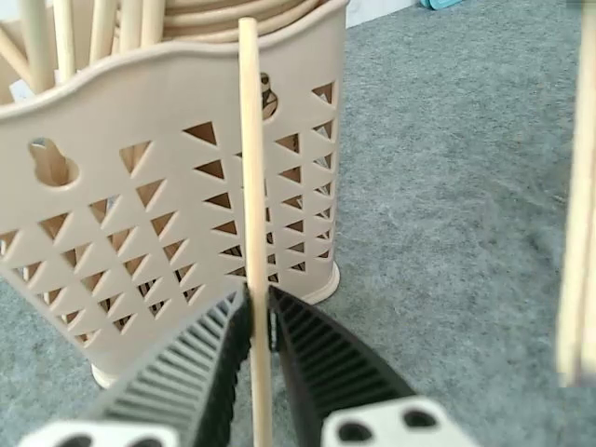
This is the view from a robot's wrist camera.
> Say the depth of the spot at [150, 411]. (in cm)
~8cm.
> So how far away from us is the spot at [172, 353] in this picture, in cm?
~9cm.
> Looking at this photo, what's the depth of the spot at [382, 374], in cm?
~9cm.
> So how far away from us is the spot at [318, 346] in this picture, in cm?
~10cm.
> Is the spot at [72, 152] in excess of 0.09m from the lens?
Yes.
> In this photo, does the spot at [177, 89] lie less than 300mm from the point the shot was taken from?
Yes.
